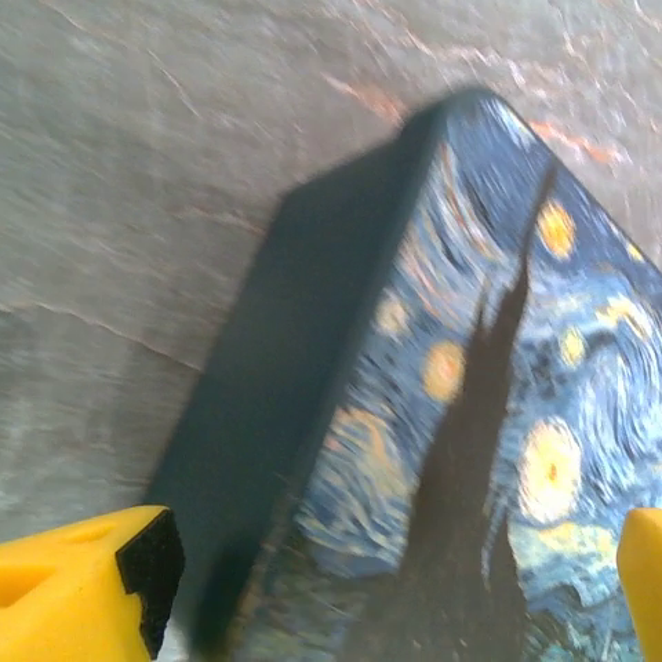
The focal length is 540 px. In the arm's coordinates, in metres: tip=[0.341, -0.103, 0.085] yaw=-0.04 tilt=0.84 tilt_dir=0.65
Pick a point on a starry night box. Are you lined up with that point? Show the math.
Starry night box: pixel (497, 382)
Going straight down, the gripper lands at: (396, 532)
Gap right in the image ≈ 0.026 m
Gap up in the image ≈ 0.025 m
Image right, in the arm's axes = (cos(yaw), sin(yaw)) = (cos(-0.04), sin(-0.04)) = (0.999, -0.040)
Image up, in the arm's axes = (-sin(yaw), cos(yaw)) = (0.040, 0.999)
Move = gap right × image right + gap up × image up = 0.026 × (0.999, -0.040) + 0.025 × (0.040, 0.999) = (0.027, 0.024) m
New position = tip + move = (0.341, -0.103) + (0.027, 0.024) = (0.368, -0.079) m
Distance to move = √(0.027² + 0.024²) = 0.036 m
Lined up (within 0.02 m)? 0.036 ≥ 0.02, so no
